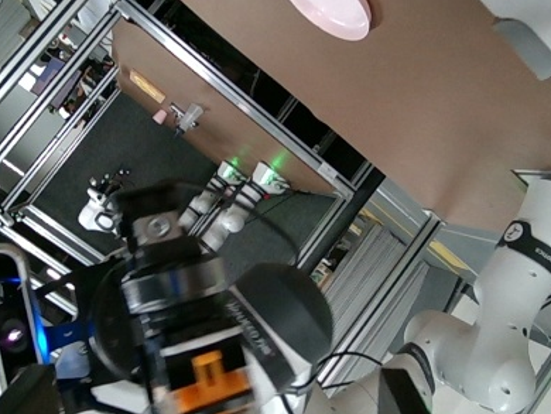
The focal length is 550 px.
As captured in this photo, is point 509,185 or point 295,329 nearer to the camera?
point 295,329

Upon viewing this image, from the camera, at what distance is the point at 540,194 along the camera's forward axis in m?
0.96

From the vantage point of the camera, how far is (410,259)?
169.7 centimetres

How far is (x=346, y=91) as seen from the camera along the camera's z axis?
48.00 inches

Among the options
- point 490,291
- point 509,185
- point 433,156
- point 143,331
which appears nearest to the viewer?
point 143,331

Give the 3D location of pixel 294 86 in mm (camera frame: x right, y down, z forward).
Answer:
(49, -316, 1428)

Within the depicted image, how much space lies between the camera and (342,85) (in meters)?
1.21

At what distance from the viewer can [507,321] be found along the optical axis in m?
0.89

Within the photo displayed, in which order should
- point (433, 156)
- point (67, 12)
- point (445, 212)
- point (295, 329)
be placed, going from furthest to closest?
point (445, 212), point (67, 12), point (433, 156), point (295, 329)

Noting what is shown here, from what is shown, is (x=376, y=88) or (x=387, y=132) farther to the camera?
(x=387, y=132)

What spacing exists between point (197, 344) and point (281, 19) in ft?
3.06

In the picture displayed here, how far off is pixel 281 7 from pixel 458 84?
1.261 feet

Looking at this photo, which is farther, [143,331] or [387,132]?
[387,132]

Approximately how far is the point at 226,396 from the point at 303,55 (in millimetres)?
1021

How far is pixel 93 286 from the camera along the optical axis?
0.38m

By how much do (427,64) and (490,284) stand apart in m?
0.38

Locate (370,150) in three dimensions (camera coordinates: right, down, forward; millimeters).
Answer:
(259, -155, 1494)

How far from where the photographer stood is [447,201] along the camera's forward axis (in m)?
1.44

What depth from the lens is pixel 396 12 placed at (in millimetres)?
818

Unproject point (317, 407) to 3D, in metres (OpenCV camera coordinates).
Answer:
(0.048, 0.233, 0.649)

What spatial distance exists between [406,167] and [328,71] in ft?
1.23

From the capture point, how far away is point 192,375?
29.3 cm

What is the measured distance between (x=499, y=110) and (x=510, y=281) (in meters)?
0.28
